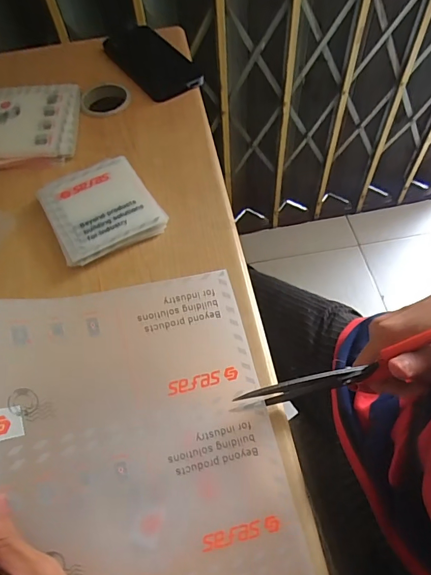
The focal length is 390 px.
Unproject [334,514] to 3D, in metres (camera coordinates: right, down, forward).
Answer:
(0.166, 0.317, 0.499)

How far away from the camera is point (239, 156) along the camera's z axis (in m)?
1.167

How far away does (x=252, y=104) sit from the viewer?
3.421ft

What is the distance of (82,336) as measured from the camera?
296mm

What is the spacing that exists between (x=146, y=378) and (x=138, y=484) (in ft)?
0.250

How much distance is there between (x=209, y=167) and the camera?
455 mm

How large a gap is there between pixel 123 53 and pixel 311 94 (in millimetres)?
714

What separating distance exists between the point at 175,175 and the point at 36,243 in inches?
6.45

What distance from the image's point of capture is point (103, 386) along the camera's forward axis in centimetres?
28.4

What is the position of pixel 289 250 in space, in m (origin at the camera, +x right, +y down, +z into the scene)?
(0.252, -0.118, 1.328)

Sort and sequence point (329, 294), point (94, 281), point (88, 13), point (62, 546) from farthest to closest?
point (329, 294), point (88, 13), point (94, 281), point (62, 546)

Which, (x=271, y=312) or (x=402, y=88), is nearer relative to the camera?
(x=271, y=312)

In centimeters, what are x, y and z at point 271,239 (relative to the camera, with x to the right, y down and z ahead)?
(19.7, -15.6, 136.2)

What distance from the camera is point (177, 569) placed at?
244mm

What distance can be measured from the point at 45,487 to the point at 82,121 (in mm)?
417

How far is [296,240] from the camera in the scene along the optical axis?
135.0 cm

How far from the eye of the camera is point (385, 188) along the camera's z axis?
4.653 feet

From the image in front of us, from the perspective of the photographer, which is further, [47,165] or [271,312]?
[271,312]

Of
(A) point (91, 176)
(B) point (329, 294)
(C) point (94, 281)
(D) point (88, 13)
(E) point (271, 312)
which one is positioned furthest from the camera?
(B) point (329, 294)

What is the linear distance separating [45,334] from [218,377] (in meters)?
0.133

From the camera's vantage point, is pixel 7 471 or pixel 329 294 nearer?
pixel 7 471

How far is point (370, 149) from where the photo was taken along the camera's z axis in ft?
4.075

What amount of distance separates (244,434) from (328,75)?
3.543 ft
